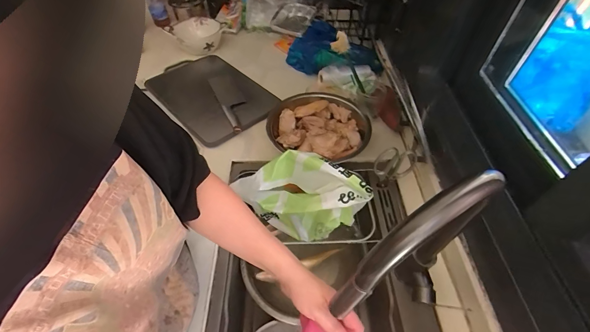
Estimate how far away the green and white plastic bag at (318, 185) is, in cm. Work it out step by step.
Edge pixels: (267, 162), (352, 225)
Actual size: about 23.7 cm
Size in pixels = sqrt((352 - 267)^2 + (225 - 162)^2) = 106 px
Focal length: about 280 px
Distance = focal length * actual size / size in pixels = 280 * 23.7 / 106 = 62.6 cm
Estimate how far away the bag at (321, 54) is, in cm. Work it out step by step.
Edge pixels: (307, 27), (382, 71)
Actual size: about 29.9 cm
Size in pixels = sqrt((382 - 307)^2 + (71 - 27)^2) = 87 px
Distance = focal length * actual size / size in pixels = 280 * 29.9 / 87 = 96.2 cm
